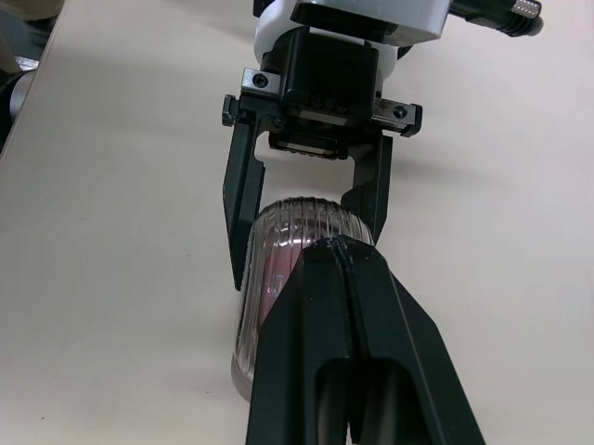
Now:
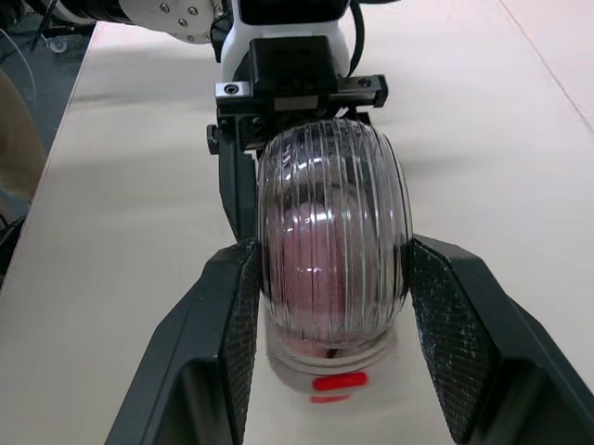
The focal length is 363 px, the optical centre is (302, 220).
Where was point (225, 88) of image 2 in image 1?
[254, 77]
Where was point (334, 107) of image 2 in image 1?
[361, 126]
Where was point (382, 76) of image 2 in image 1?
[420, 107]
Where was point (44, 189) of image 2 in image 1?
[43, 74]
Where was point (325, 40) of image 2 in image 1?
[375, 57]
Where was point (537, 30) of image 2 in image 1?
out of view
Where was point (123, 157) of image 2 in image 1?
[133, 61]
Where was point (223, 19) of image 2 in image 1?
out of view
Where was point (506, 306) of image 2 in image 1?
on the gripper
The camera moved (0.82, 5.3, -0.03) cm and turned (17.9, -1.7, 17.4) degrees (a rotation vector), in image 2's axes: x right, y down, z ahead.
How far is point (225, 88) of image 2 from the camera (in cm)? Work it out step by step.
Same point in image 1: (254, 77)
Lens distortion: small
With the camera's turn undone = (254, 77) rotated by (-17.9, 1.7, -17.4) degrees = (246, 213)
Parallax in y = 213 - 88 = 125 px
Pixels from centre = 213 - 220 = -7 px
Depth = (focal length · move down - pixels from centre · move ahead) / parallax = (363 · 5.3 - (-7) · (-0.03)) / 125 = (1923.9 - 0.21) / 125 = 1923.69 / 125 = 15.4 cm
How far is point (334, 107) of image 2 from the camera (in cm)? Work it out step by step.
Same point in image 1: (361, 126)
Lens distortion: small
With the camera's turn undone = (361, 126) rotated by (-17.9, 1.7, -17.4) degrees = (357, 225)
Parallax in y = 225 - 107 = 118 px
Pixels from centre = 225 - 220 = 5 px
Depth = (focal length · move down - pixels from centre · move ahead) / parallax = (363 · 5.3 - 5 · (-0.03)) / 118 = (1923.9 - (-0.15)) / 118 = 1924.05 / 118 = 16.3 cm
